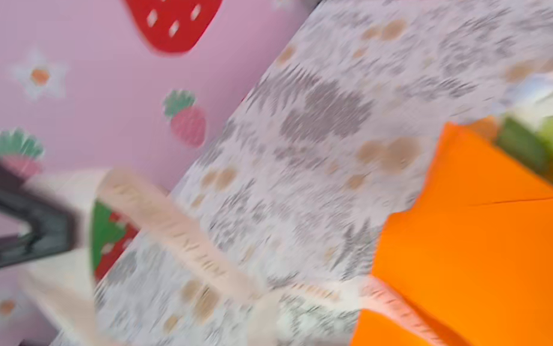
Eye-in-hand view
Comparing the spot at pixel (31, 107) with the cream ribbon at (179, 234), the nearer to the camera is the cream ribbon at (179, 234).
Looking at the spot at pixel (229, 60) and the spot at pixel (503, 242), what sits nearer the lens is the spot at pixel (503, 242).
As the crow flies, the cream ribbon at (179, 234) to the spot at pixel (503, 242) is 19.4 cm.
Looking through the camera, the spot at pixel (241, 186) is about 57.2 cm away.
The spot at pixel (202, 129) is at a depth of 77.2 cm.
